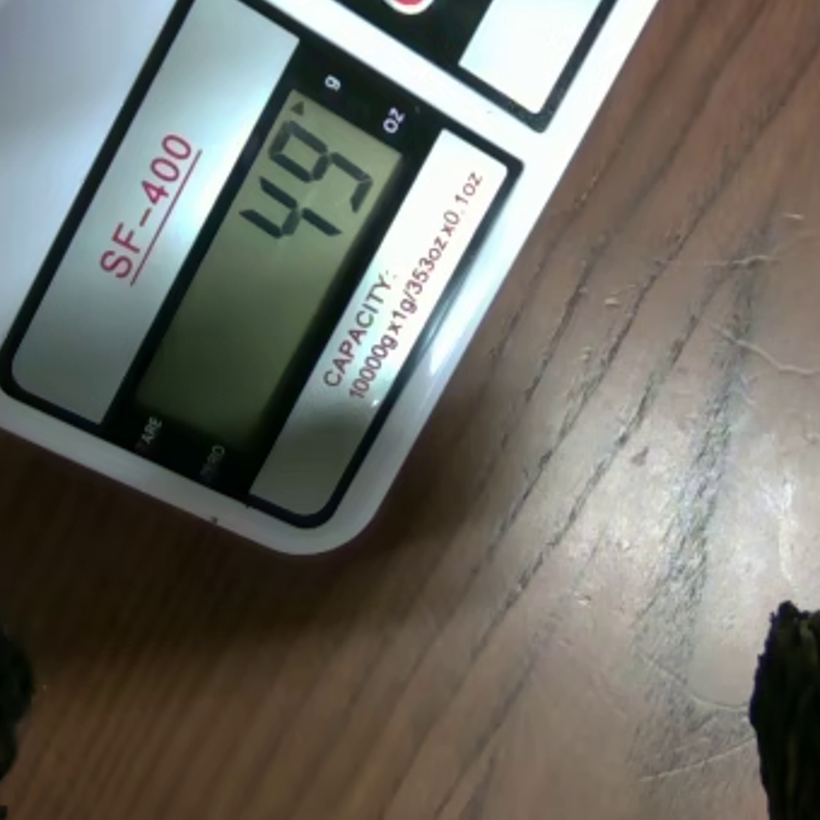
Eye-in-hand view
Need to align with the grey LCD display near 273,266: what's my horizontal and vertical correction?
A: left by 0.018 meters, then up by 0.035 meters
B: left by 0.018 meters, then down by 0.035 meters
A
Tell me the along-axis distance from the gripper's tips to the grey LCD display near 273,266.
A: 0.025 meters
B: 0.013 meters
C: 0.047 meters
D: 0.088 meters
C
